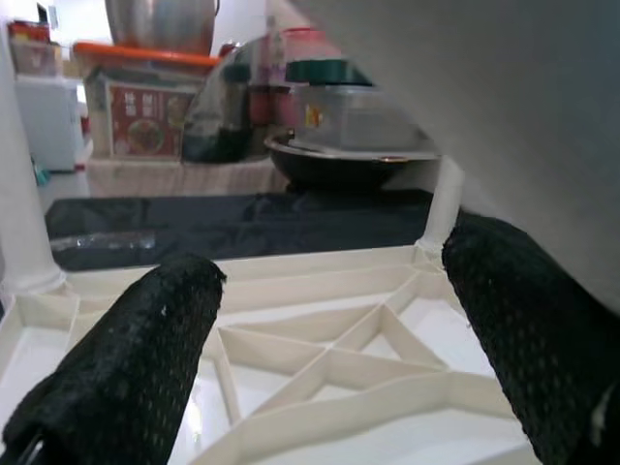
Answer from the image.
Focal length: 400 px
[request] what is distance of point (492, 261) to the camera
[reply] 81 mm
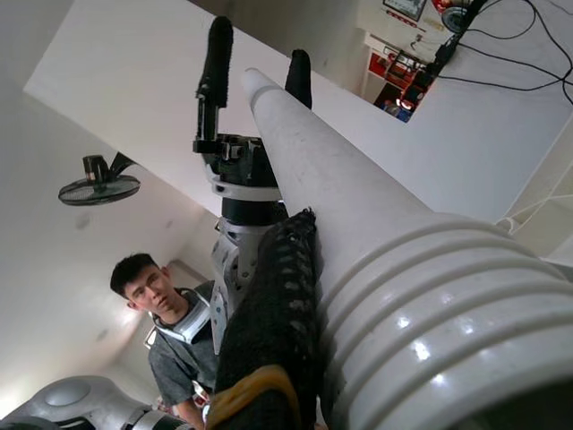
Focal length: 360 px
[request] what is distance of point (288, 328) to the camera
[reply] 68 mm
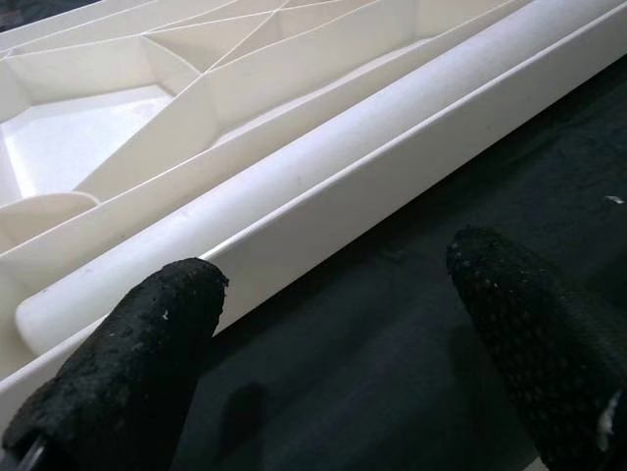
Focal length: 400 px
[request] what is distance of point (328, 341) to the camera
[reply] 139 mm
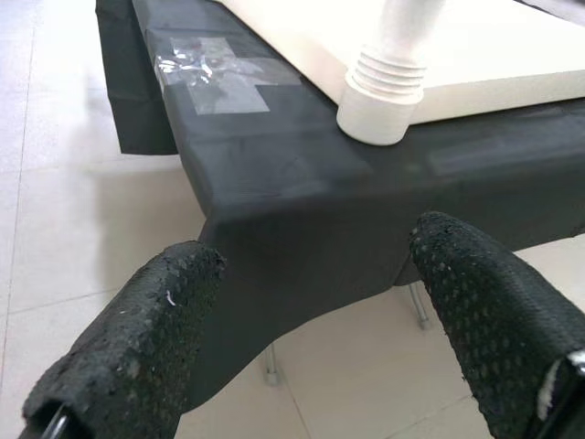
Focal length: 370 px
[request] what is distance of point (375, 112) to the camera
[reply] 265 mm
